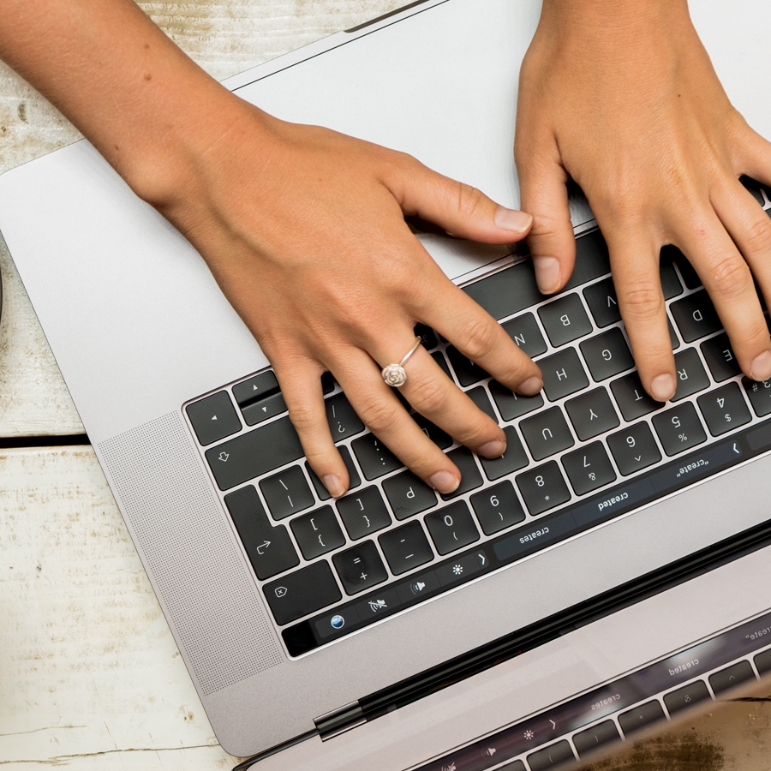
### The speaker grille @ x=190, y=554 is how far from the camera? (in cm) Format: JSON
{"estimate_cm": 35.4}

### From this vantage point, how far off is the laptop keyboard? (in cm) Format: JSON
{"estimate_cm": 34.9}

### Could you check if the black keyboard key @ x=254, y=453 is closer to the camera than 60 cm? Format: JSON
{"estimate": true}

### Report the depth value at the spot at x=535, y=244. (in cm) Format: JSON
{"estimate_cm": 34.7}

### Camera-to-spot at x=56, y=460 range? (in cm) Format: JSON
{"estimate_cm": 39.2}

